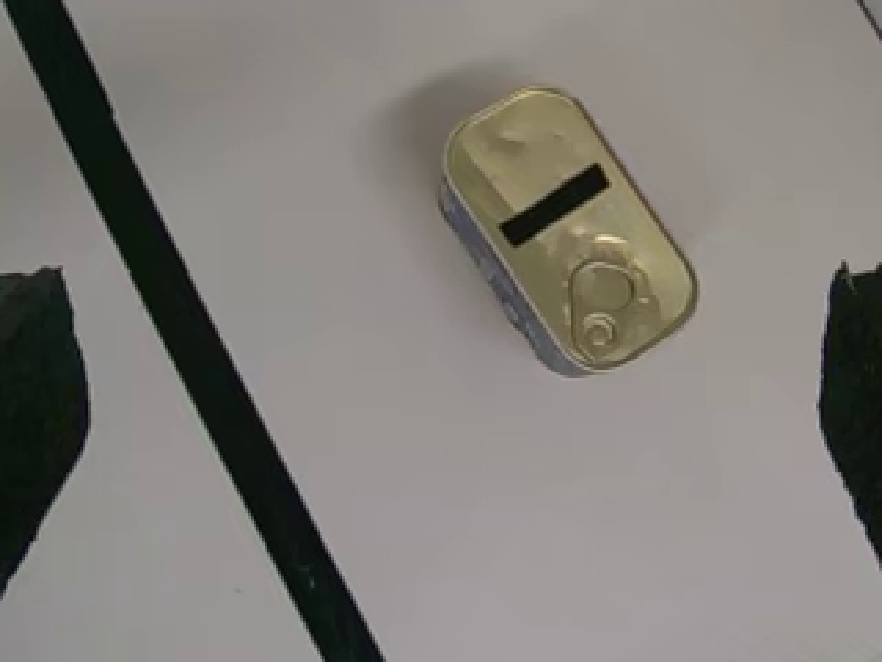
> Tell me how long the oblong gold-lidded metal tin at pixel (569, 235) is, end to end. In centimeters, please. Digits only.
10.0
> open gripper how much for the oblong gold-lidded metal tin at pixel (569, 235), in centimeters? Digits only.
6.2
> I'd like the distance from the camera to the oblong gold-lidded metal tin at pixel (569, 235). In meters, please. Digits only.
0.375
